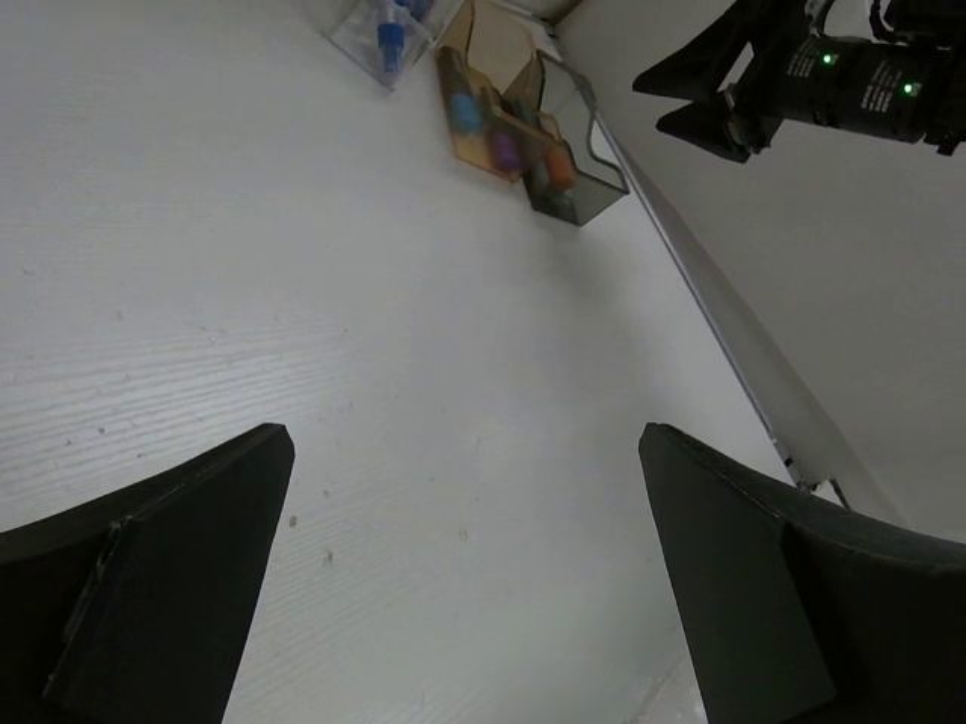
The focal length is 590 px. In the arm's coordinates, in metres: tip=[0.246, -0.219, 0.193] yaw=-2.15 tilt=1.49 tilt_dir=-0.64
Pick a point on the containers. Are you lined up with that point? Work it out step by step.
Containers: at (513, 136)
Spot straight below the gripper: (235, 583)
Offset right in the picture ≈ 0.144 m
Offset up in the picture ≈ 0.403 m
Picture right, in the arm's axes = (cos(yaw), sin(yaw)) = (cos(-2.15), sin(-2.15)) = (-0.547, -0.837)
Picture up, in the arm's axes = (-sin(yaw), cos(yaw)) = (0.837, -0.547)
Move = offset right × picture right + offset up × picture up = 0.144 × (-0.547, -0.837) + 0.403 × (0.837, -0.547) = (0.259, -0.341) m
Target = tip + move = (0.246, -0.219) + (0.259, -0.341) = (0.505, -0.560) m
Length of the move = √(0.259² + (-0.341)²) = 0.428 m
Lined up (within 0.02 m)? 0.428 ≥ 0.02, so no
